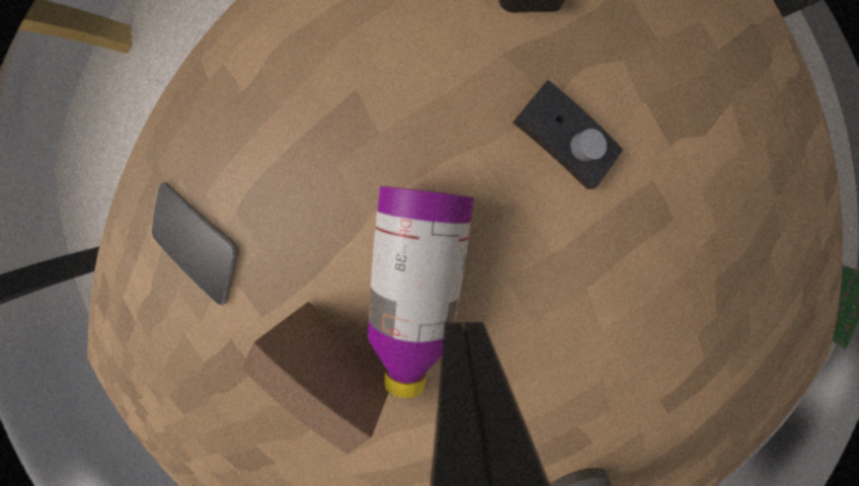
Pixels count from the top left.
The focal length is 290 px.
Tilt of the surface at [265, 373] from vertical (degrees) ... 90
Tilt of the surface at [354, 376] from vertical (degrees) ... 0
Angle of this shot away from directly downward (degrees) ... 12
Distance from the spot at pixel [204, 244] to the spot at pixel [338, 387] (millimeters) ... 195
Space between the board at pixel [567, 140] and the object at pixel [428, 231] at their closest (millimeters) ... 60
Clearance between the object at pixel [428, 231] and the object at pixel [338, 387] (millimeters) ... 9
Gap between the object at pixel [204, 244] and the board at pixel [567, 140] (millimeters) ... 255
